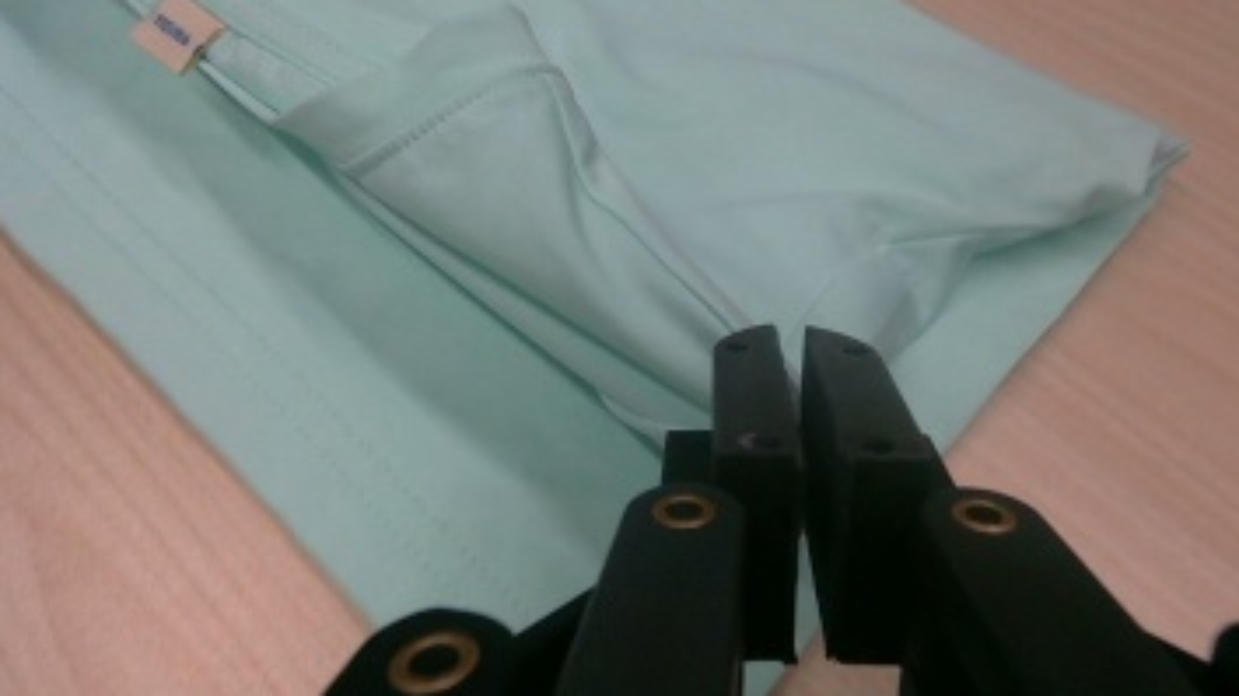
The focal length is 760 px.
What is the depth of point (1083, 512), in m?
0.146
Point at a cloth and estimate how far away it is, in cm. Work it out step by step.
Pixel: (400, 239)
Edge pixels: (50, 269), (1090, 269)
Span in pixels = 1090 − 50 = 1040 px
Physical span ≈ 21.4 cm
Distance from the camera = focal length × physical span ÷ span in pixels = 760 × 21.4 ÷ 1040 = 15.6 cm
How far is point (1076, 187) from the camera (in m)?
0.179
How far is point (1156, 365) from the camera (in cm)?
16.7
